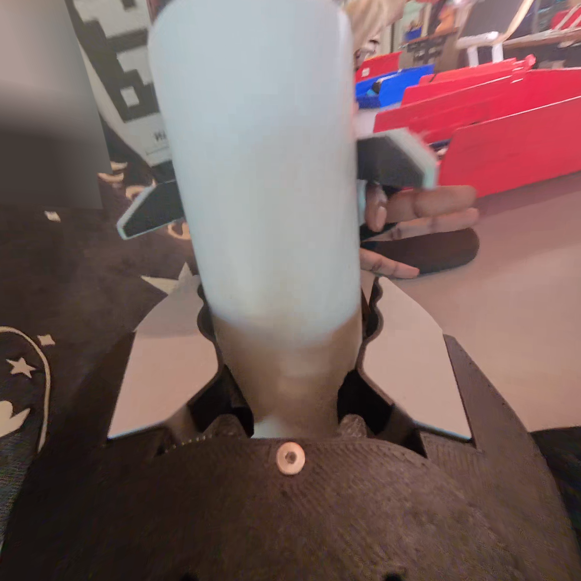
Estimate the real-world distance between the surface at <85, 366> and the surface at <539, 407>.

Best guess: 27.3 cm.

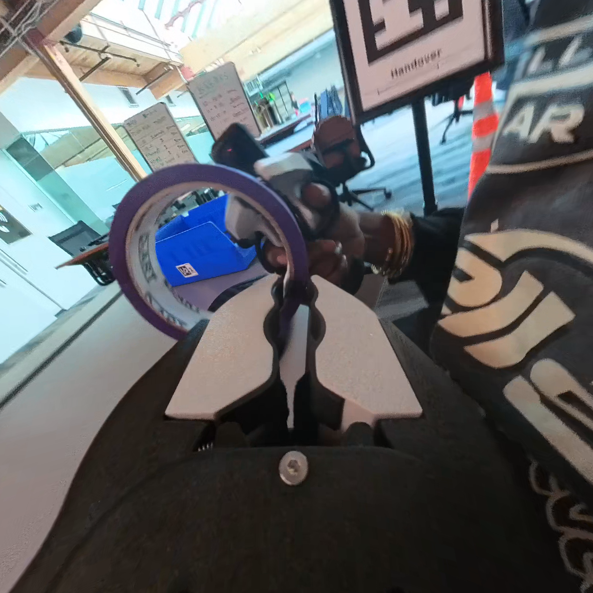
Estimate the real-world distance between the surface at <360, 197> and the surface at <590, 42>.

Best guess: 259.2 cm.

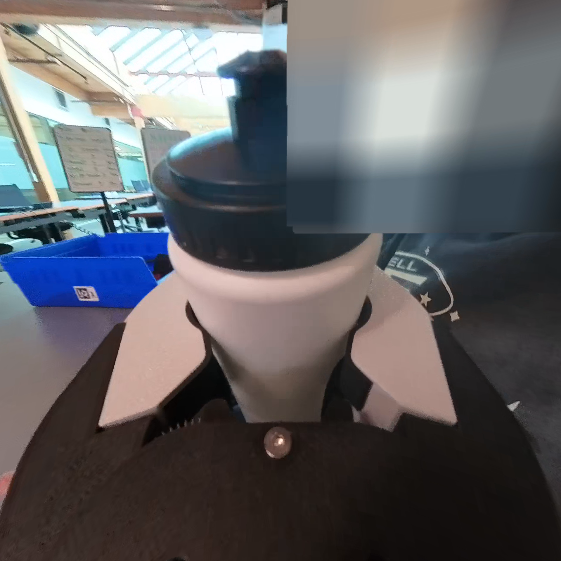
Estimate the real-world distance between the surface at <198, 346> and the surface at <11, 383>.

Best guess: 36.5 cm.

